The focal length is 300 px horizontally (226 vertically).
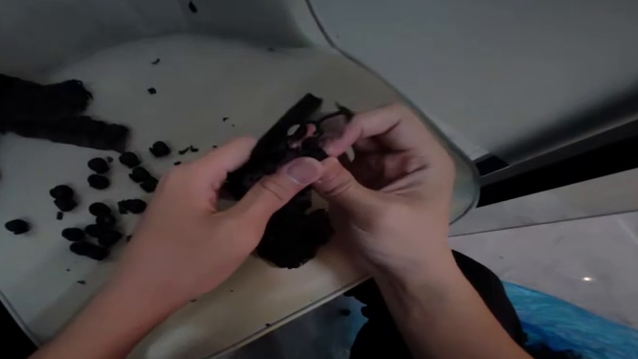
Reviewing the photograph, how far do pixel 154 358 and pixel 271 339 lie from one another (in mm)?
479

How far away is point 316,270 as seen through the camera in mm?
258

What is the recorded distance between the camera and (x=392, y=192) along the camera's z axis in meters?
0.19

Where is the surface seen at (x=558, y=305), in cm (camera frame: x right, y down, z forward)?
(37.4, 27.3, 56.5)

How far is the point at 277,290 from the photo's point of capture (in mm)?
243

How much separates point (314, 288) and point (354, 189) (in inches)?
5.59

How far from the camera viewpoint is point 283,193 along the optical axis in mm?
156

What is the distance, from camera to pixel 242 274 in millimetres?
237

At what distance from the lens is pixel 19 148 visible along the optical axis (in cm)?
25.7

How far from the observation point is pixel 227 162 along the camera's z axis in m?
0.15

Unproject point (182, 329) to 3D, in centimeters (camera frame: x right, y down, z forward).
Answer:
(-10.9, 16.4, 20.8)

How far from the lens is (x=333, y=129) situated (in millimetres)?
160

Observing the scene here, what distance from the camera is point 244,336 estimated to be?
226 mm

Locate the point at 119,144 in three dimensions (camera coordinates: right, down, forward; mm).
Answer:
(-191, -52, 278)
